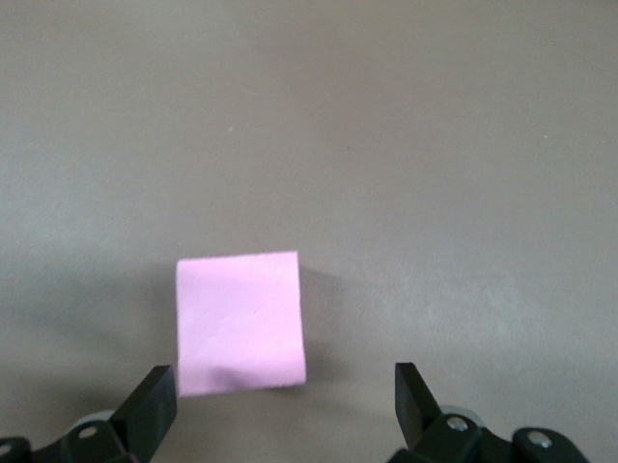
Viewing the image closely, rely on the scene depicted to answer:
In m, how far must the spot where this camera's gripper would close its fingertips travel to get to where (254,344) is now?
0.02

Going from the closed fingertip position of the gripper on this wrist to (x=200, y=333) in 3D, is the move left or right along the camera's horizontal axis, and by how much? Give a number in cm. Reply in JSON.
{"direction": "left", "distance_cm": 4.3}

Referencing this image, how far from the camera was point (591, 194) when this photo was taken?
0.877 feet

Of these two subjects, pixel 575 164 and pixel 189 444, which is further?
pixel 575 164

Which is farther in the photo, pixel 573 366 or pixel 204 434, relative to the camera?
pixel 573 366

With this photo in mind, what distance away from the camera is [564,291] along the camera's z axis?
0.25 meters

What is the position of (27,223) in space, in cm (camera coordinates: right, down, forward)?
(-18.3, -0.6, 23.9)

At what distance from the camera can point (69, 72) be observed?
25.9cm

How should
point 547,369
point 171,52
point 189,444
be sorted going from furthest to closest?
point 171,52 > point 547,369 > point 189,444

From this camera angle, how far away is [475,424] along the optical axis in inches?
4.07

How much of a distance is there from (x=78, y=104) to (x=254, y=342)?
8.20 inches

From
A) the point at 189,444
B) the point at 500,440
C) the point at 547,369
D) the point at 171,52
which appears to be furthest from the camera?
the point at 171,52

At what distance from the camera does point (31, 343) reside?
227 millimetres

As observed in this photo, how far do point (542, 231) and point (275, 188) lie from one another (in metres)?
0.19

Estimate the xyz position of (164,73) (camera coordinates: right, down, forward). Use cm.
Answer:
(-10.4, -11.3, 26.3)

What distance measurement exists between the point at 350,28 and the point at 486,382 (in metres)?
0.27

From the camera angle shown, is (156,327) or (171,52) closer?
(156,327)

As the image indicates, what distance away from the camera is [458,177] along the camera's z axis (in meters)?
0.26

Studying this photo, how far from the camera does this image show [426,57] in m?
0.28

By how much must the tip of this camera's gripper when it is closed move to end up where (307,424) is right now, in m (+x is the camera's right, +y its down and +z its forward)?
(0.009, 0.058, 0.064)

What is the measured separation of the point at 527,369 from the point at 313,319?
0.14m

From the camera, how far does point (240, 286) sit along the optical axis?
0.605 ft

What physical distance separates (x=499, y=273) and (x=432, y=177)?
0.263 ft

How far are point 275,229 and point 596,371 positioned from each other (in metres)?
0.23

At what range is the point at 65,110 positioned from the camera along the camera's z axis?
0.25m

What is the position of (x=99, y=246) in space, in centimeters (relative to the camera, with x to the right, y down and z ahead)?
(-13.6, 0.9, 24.0)

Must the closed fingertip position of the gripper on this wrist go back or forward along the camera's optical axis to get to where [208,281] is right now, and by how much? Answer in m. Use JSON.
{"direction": "forward", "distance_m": 0.020}
